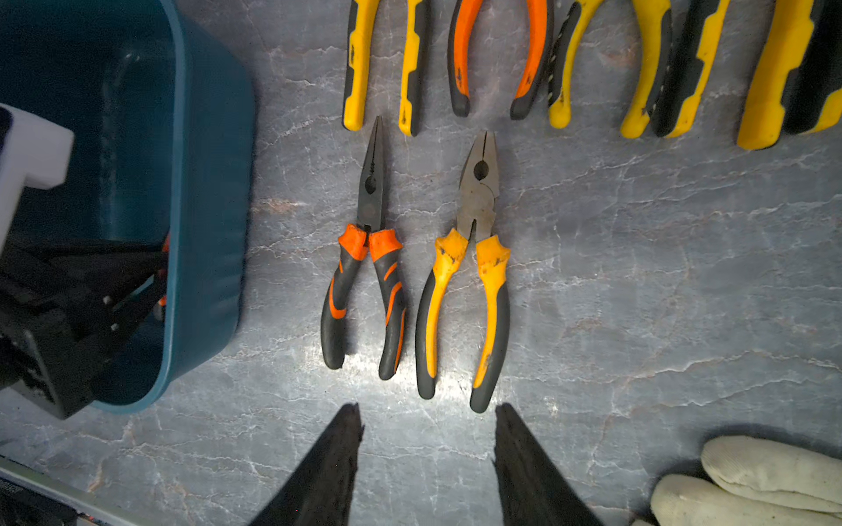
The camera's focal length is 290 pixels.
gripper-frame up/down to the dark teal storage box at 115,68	108 mm up
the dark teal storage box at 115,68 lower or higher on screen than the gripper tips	higher
